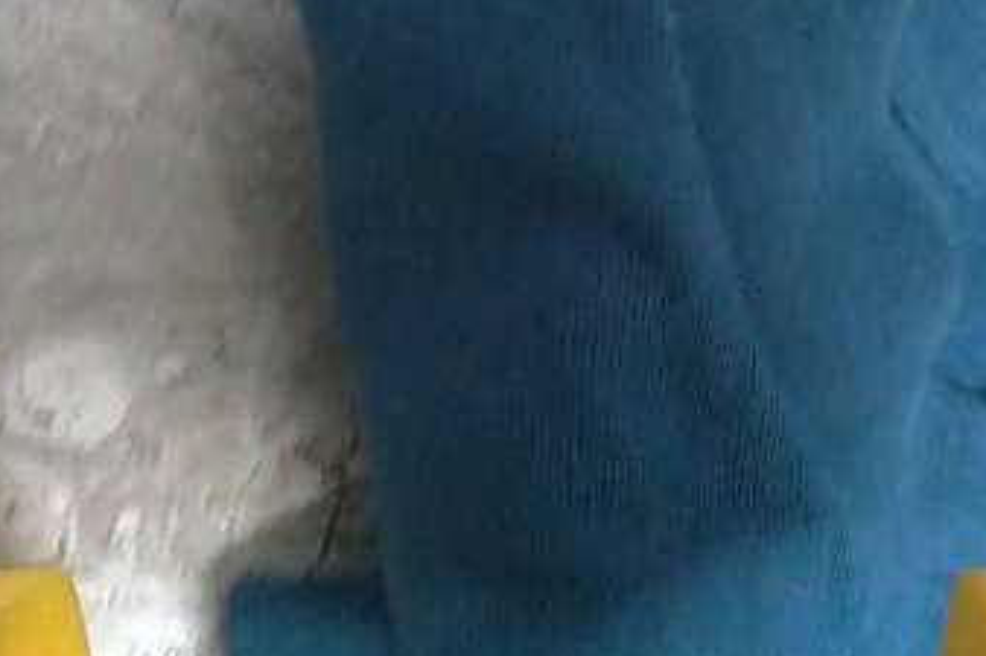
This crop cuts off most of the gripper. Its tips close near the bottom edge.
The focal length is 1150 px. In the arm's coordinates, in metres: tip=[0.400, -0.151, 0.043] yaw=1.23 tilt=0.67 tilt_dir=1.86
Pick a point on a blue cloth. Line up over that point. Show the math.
Blue cloth: at (815, 255)
Where the gripper would land: (492, 622)
Offset right in the image ≈ 0.029 m
Offset up in the image ≈ 0.030 m
Image right, in the arm's axes = (cos(yaw), sin(yaw)) = (cos(1.23), sin(1.23)) = (0.334, 0.942)
Image up, in the arm's axes = (-sin(yaw), cos(yaw)) = (-0.942, 0.334)
Move = offset right × image right + offset up × image up = 0.029 × (0.334, 0.942) + 0.030 × (-0.942, 0.334) = (-0.019, 0.037) m
Target = tip + move = (0.400, -0.151) + (-0.019, 0.037) = (0.381, -0.114) m
Length of the move = √((-0.019)² + 0.037²) = 0.042 m
Lined up already (within 0.02 m)? 0.042 ≥ 0.02, so no
